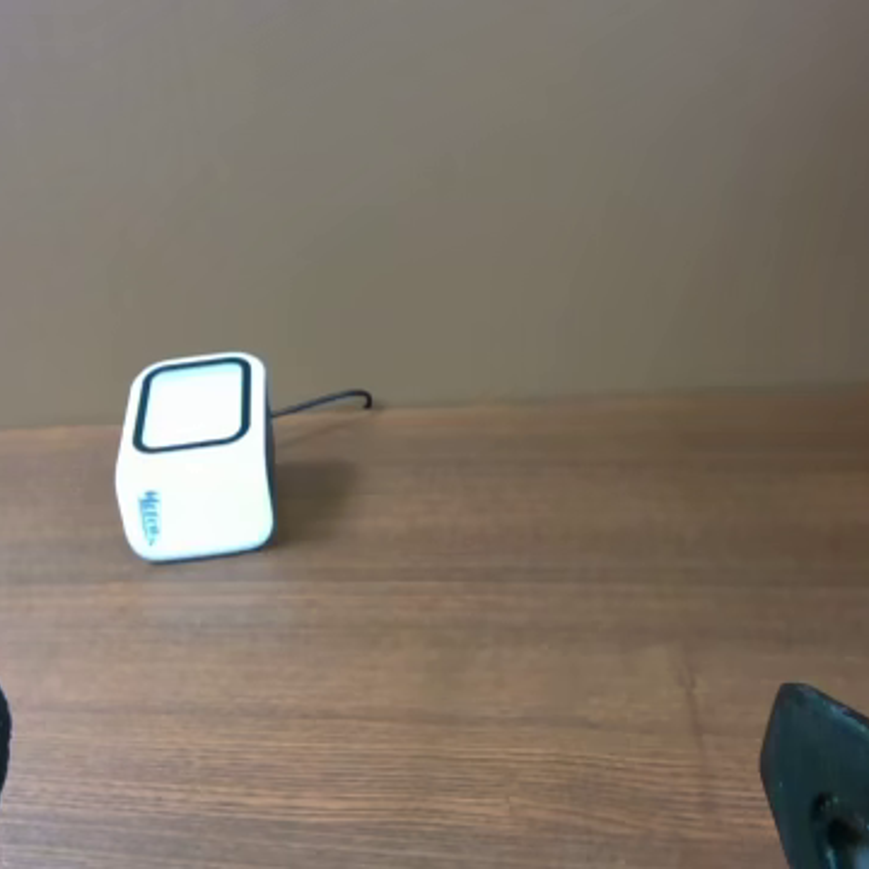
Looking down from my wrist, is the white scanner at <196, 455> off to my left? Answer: yep
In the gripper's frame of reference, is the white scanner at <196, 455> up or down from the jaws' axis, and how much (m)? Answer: Move 0.130 m down.
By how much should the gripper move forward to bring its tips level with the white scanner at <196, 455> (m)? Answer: Still 0.338 m.
